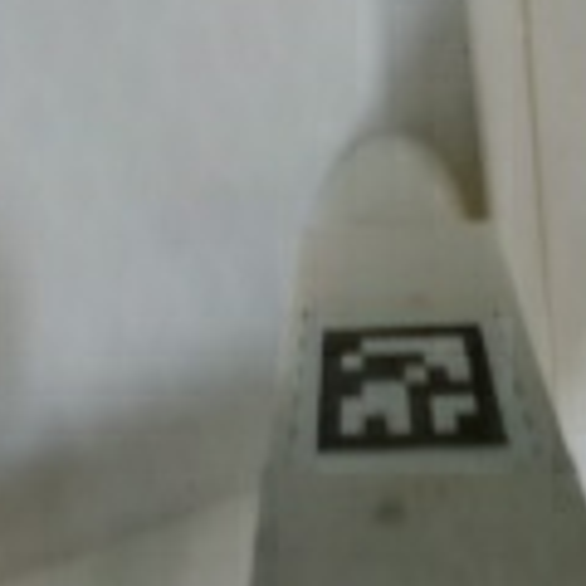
The distance from the camera to point (437, 168) is 14.2 centimetres.
In camera coordinates, point (109, 275) has a depth of 15.5 centimetres.
From the look of it, point (227, 471) is 16.1 centimetres from the camera.
Looking through the camera, point (344, 178) is about 14.3 centimetres away.
A string stretched from point (437, 168) to point (144, 2) would measure 5.6 centimetres.
The depth of point (393, 139) is 14.2 centimetres.
